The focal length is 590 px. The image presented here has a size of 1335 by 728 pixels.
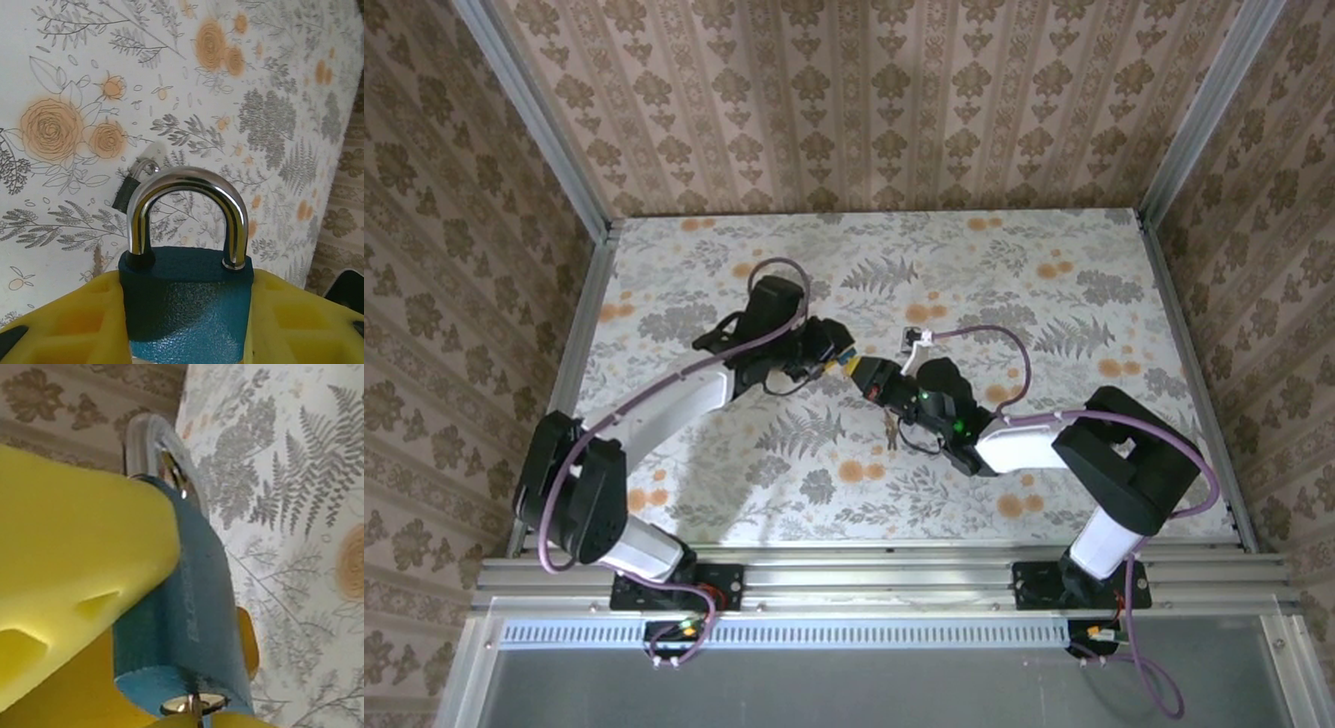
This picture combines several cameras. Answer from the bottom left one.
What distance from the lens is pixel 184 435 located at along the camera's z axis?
617 millimetres

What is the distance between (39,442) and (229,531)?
12.90 inches

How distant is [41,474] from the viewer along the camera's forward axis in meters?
0.09

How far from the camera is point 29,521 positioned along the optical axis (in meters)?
0.08

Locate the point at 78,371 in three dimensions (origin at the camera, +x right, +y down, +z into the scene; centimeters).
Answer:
(-12.6, -21.4, 70.8)

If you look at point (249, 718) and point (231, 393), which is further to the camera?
point (231, 393)

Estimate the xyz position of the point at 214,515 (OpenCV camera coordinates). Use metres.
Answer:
(0.028, -0.025, 0.484)

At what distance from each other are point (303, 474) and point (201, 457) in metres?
0.19

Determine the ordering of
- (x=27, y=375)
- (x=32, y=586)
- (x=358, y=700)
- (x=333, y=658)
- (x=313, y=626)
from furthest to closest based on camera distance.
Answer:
(x=27, y=375) → (x=313, y=626) → (x=333, y=658) → (x=358, y=700) → (x=32, y=586)

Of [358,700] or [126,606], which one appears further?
[358,700]

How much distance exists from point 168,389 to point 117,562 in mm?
701

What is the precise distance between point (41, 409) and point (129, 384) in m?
0.12

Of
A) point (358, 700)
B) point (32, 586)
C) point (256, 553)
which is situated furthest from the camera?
point (256, 553)

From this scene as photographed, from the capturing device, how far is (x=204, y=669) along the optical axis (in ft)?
0.28

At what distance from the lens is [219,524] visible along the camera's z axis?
1.541 feet

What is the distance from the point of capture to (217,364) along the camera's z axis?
57.7 cm

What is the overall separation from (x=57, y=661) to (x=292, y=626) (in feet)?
0.86

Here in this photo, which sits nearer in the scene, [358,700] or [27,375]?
[358,700]

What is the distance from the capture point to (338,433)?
0.34 metres

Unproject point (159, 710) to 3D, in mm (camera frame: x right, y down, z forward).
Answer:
(-3, 26, 93)

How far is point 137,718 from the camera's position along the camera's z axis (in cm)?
11.2

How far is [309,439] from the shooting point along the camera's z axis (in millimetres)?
372
